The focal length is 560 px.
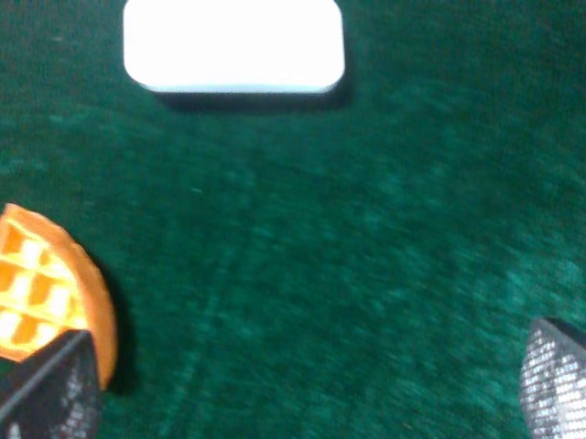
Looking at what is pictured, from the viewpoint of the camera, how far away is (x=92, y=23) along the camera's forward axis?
14.77 inches

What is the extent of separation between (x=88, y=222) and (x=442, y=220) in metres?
0.225

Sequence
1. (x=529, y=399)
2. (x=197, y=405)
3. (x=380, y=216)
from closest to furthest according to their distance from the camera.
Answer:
1. (x=529, y=399)
2. (x=197, y=405)
3. (x=380, y=216)

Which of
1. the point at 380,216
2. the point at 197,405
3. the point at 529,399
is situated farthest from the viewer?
the point at 380,216

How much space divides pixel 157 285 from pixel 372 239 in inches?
5.43

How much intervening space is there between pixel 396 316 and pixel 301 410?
81 mm

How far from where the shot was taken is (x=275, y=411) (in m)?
0.337

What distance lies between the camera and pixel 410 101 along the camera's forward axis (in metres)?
0.375

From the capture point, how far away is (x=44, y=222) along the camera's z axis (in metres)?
0.333

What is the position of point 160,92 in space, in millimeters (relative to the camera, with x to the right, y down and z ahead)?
(-88, -84, 368)

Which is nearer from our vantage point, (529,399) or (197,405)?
(529,399)

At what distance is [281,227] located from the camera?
35.6cm

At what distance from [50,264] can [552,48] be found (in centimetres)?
35.2

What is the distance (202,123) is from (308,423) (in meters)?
0.200

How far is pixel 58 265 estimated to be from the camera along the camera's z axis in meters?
0.315

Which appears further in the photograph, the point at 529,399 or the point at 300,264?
the point at 300,264

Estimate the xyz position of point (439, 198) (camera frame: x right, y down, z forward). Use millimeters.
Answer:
(94, -14, 364)

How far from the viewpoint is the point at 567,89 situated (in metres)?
0.381

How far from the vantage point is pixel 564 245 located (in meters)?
0.362

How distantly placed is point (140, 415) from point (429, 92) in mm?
275

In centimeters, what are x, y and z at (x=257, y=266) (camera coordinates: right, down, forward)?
(-2.4, 2.9, 35.1)

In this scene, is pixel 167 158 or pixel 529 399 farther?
pixel 167 158

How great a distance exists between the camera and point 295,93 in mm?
372
